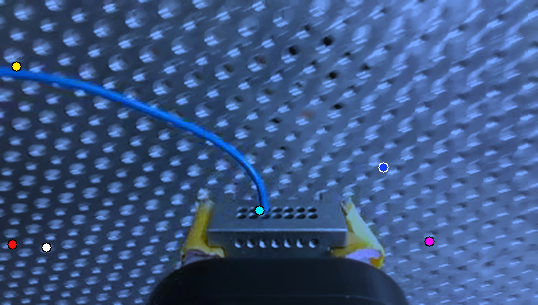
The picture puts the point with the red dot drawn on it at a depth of 0.307 m.
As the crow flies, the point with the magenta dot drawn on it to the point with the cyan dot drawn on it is 0.207 m.
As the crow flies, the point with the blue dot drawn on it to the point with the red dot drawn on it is 0.294 m.
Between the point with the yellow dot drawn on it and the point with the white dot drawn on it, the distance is 0.149 m.
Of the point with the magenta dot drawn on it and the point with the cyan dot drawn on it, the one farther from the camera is the point with the magenta dot drawn on it.
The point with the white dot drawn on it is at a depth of 0.308 m.
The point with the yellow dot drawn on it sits 0.232 m from the camera.
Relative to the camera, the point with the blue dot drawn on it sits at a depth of 0.253 m.
